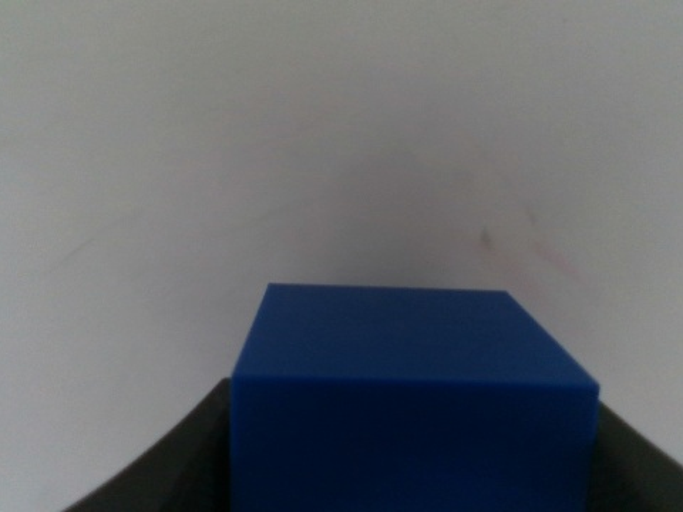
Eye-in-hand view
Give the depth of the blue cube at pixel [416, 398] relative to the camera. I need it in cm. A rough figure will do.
The camera is 10 cm from the blue cube at pixel [416, 398].
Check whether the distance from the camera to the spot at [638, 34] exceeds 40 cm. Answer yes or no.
no
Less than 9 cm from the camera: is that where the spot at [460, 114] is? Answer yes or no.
no
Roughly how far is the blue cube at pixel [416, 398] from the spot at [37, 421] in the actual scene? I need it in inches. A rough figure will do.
Just about 5 in.
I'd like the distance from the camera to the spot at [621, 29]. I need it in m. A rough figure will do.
It's roughly 0.18 m from the lens.
